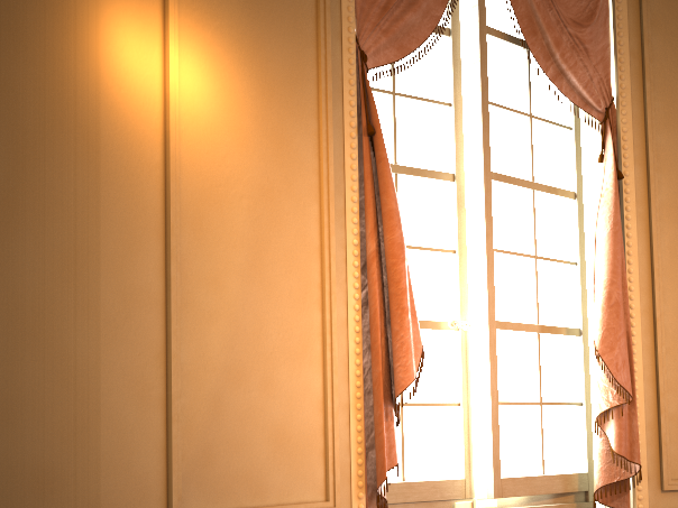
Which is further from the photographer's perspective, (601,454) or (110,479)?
(601,454)

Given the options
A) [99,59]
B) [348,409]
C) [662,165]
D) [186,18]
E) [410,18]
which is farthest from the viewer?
[662,165]

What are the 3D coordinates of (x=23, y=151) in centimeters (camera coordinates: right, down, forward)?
(-77, -24, 259)

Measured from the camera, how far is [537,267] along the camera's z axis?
423cm

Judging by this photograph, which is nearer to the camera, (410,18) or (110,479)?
(110,479)

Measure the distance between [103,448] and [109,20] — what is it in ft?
3.85

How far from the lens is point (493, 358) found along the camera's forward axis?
3950 mm

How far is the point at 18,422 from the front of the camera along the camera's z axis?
96.7 inches

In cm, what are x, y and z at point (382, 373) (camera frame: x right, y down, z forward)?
(15, 42, 345)

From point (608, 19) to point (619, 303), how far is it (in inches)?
50.5

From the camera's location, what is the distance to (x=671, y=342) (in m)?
4.19

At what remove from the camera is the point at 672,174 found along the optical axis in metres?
4.34

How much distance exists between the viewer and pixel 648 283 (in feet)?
13.8

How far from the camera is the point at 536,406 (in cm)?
410

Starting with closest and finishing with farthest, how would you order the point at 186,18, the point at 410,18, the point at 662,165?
the point at 186,18, the point at 410,18, the point at 662,165

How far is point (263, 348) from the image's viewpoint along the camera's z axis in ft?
10.6

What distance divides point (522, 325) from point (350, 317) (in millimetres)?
941

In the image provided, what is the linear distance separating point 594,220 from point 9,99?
8.86 ft

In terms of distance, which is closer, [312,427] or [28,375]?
[28,375]

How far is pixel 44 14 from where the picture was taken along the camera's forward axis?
2725mm

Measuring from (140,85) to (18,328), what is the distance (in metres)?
0.85

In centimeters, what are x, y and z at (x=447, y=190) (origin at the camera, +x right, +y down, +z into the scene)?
(45, -26, 415)

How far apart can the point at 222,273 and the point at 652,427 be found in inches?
80.6
